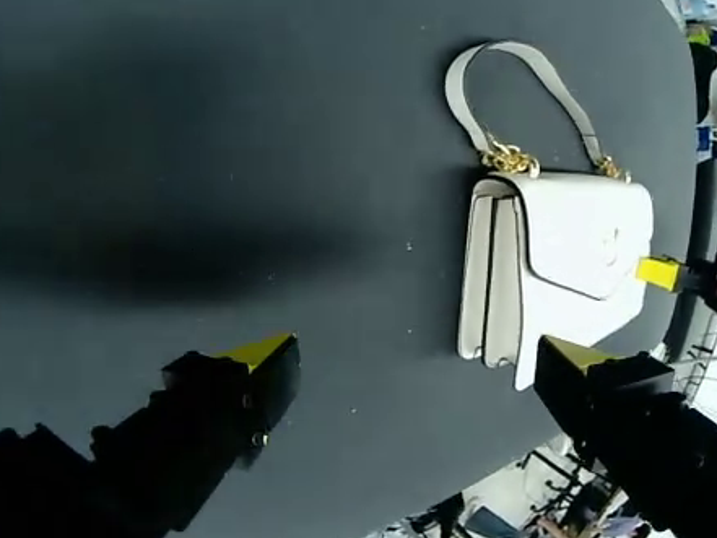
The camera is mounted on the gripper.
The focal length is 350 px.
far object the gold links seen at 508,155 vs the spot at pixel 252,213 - The gold links seen at 508,155.
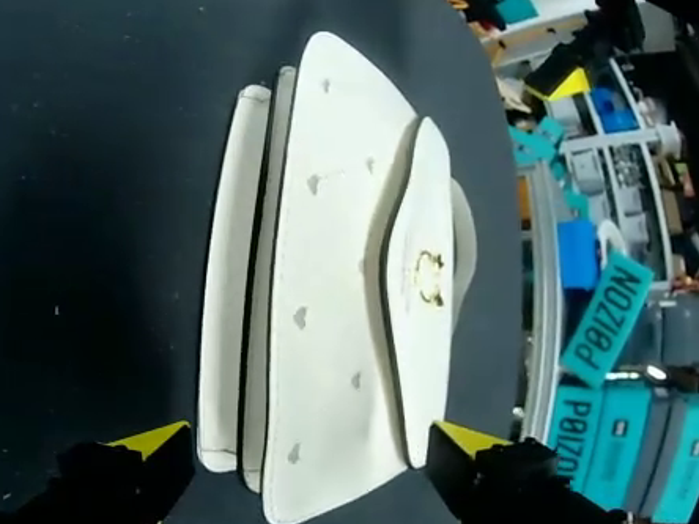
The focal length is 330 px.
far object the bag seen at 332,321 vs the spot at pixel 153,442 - The bag seen at 332,321.
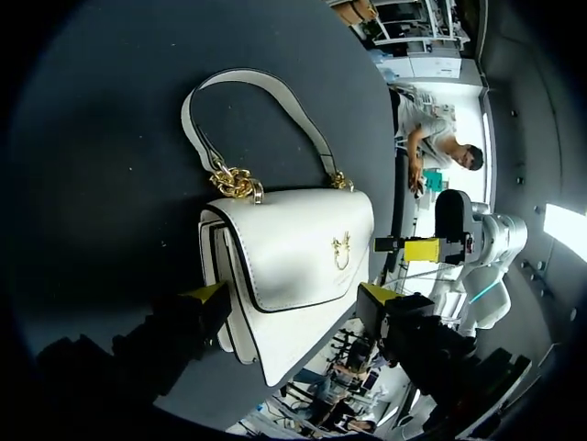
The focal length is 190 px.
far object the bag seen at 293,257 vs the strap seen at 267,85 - The strap.
